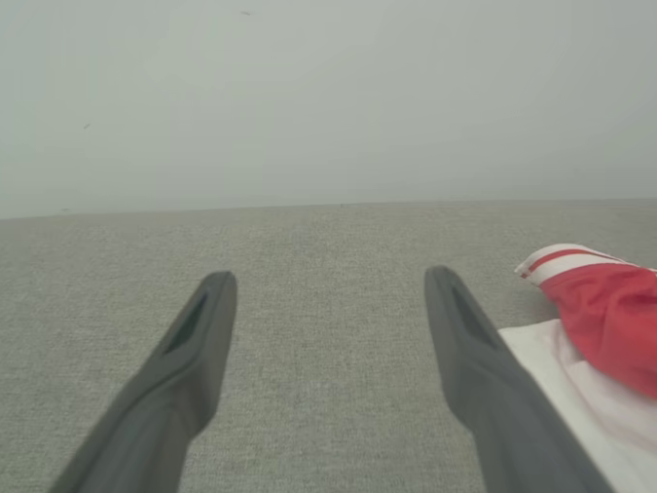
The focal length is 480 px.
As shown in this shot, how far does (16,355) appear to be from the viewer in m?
0.281

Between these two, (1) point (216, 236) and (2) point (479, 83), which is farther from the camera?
(2) point (479, 83)

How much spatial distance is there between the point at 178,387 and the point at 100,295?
287 millimetres

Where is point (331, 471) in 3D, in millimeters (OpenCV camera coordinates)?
(1, 99, 208)

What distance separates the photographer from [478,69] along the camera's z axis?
0.556m

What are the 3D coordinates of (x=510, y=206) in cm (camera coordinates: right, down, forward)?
(17.1, -3.8, 44.0)

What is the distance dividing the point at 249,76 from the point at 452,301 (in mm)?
533

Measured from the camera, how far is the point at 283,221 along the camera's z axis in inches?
16.84

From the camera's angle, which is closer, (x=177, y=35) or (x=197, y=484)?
(x=197, y=484)

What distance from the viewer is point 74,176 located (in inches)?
24.90

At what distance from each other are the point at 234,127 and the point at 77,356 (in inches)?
15.10

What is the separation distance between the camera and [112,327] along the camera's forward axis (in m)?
0.299

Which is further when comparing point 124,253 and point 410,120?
point 410,120

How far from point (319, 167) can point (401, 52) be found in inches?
6.76

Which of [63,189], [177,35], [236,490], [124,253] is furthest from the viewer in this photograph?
[63,189]

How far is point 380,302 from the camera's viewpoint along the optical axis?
307 mm

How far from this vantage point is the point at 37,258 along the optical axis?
1.272ft

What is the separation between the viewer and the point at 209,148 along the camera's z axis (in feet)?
2.001

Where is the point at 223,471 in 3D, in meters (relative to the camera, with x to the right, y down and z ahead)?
(-0.046, 0.099, 0.210)

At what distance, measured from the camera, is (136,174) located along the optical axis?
0.629 metres

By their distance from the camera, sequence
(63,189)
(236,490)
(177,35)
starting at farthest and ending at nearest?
(63,189)
(177,35)
(236,490)

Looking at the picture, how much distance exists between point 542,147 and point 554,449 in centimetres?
61.7

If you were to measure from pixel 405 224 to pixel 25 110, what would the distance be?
0.493 m
